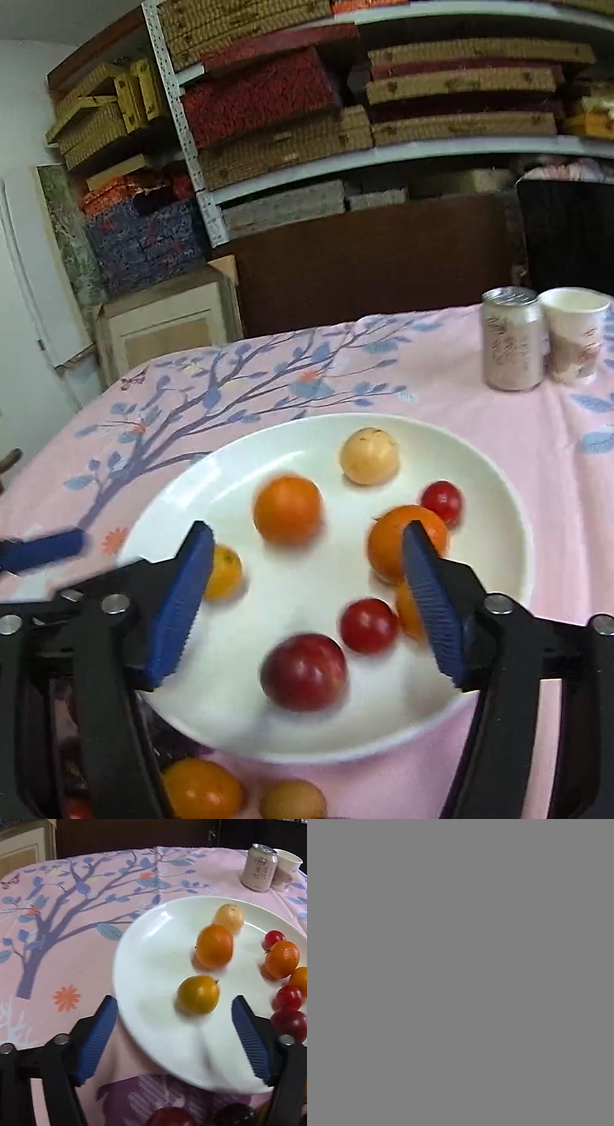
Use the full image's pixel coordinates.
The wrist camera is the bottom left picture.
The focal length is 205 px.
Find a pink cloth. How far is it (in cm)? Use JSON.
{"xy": [10, 961], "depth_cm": 21.6}
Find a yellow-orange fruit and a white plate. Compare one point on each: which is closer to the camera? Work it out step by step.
Yellow-orange fruit: at (198, 995), depth ≈ 17.2 cm
White plate: at (150, 968), depth ≈ 21.9 cm
Depths: 17.2 < 21.9
Closer to the camera: yellow-orange fruit
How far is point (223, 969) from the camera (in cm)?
23.3
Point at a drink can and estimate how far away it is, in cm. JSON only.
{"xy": [259, 871], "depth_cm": 36.1}
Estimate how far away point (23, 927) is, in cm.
26.5
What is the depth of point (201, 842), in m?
1.019
